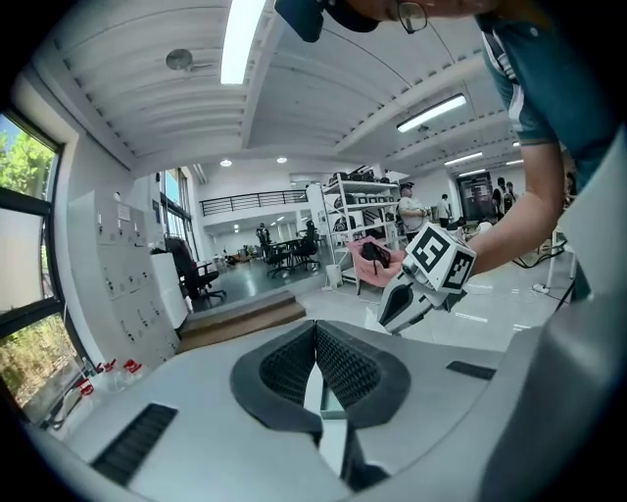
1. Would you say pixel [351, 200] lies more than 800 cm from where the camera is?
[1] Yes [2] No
[2] No
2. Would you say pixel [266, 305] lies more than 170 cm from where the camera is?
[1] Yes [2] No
[1] Yes
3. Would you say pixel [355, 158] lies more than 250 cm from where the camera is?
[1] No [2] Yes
[2] Yes
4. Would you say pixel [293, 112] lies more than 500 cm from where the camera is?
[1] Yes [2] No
[2] No
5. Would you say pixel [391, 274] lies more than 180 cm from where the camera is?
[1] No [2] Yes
[2] Yes
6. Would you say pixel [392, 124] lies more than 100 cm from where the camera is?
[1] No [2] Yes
[2] Yes
